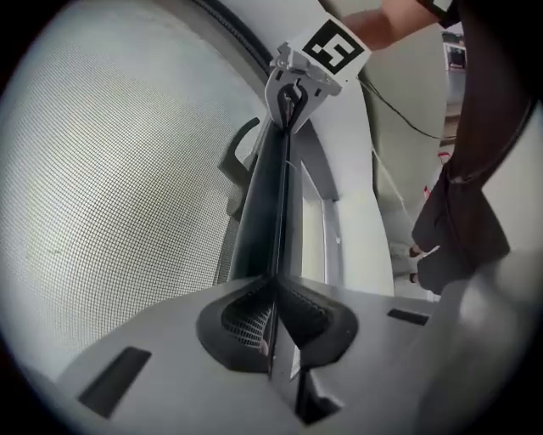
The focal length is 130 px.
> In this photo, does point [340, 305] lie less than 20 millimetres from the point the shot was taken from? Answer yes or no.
no
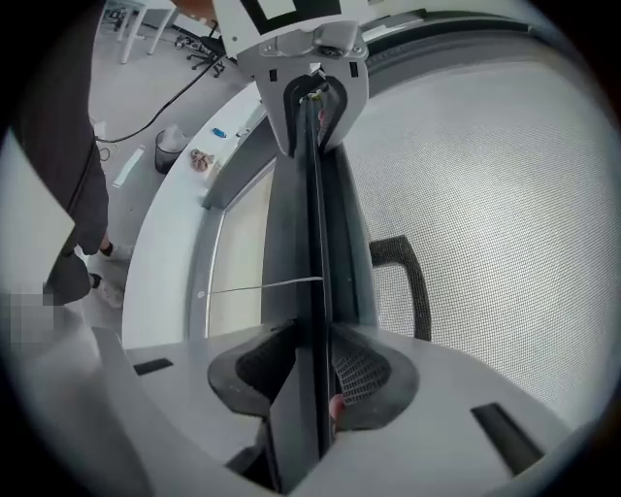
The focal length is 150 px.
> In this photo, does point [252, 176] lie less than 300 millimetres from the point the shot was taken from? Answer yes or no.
no
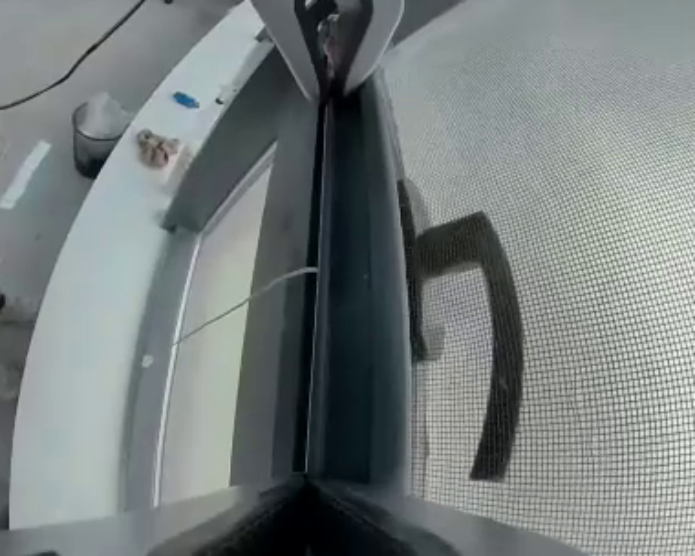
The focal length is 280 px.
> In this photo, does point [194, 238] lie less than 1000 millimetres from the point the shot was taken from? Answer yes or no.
yes
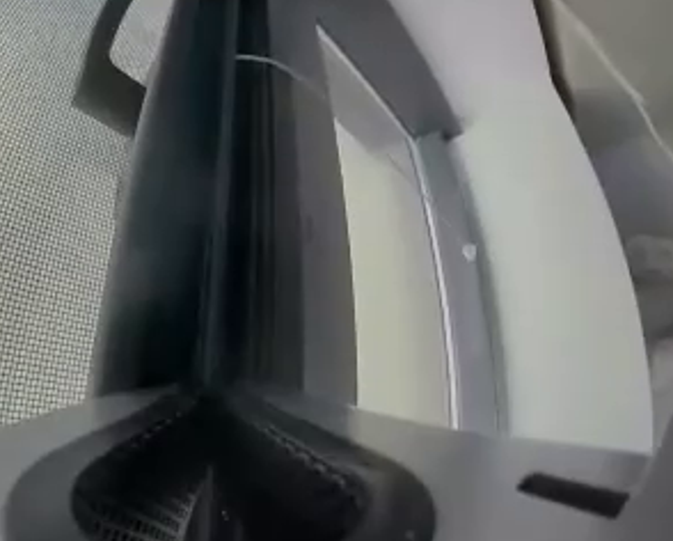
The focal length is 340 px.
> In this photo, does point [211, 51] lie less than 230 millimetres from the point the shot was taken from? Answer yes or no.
yes
